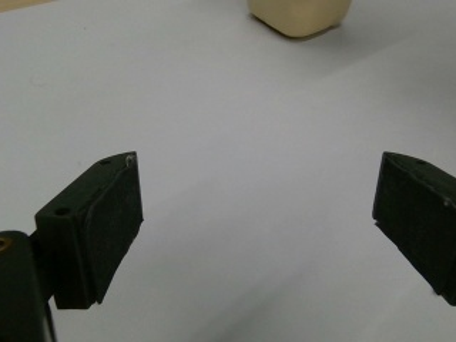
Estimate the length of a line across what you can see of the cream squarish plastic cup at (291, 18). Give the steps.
Actual size ~ 8.5 cm
Edges: (258, 18), (344, 18)
Size in pixels = 344 - 258 = 86 px
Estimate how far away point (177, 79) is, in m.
0.251
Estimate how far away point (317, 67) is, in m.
0.272
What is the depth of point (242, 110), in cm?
23.2
